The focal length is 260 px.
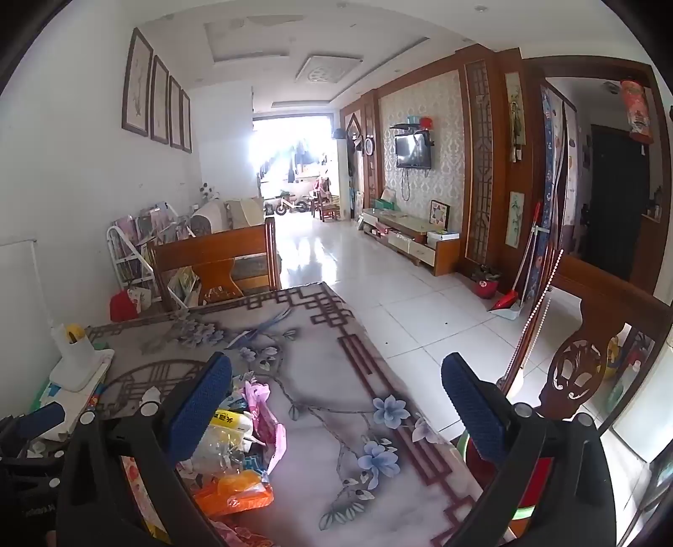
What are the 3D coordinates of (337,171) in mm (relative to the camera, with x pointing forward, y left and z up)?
(4868, -9, 2267)

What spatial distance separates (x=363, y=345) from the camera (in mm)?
520

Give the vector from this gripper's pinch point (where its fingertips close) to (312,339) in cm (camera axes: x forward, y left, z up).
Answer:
(42.0, 5.3, -8.3)

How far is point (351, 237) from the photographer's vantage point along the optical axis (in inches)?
155.06

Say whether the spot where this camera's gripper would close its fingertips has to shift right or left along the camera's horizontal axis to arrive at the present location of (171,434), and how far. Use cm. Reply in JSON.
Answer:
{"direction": "left", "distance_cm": 5.1}

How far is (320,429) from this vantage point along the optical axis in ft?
1.12

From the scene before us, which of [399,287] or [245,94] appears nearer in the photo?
[399,287]

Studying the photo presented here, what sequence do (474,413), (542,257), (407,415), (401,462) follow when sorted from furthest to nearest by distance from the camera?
1. (542,257)
2. (407,415)
3. (401,462)
4. (474,413)

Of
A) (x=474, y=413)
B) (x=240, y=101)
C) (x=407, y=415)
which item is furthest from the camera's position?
(x=240, y=101)

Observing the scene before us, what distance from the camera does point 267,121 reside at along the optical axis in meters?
4.42

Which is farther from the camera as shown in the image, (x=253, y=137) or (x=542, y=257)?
(x=253, y=137)

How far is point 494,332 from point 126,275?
2298 mm

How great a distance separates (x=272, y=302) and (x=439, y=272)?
7.369 ft

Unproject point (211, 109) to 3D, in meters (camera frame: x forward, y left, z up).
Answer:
(2.542, 1.650, 2.301)

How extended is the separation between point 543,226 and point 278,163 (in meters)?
4.89

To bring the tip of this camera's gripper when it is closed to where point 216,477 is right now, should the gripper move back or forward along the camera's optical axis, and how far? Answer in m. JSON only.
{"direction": "forward", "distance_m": 0.076}

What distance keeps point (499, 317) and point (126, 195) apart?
8.883 feet

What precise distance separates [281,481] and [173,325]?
0.53 m

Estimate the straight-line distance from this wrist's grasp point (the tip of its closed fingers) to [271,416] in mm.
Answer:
271

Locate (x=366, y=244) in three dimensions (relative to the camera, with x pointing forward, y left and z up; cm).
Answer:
(360.4, -42.0, 55.8)

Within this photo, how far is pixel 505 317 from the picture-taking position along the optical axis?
5.824 ft

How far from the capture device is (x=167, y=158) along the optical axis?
1.68 m

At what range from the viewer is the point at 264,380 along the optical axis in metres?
0.44

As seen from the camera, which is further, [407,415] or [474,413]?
[407,415]

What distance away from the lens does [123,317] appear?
83.5 centimetres

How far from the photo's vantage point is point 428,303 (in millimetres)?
2089

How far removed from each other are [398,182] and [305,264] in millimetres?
1843
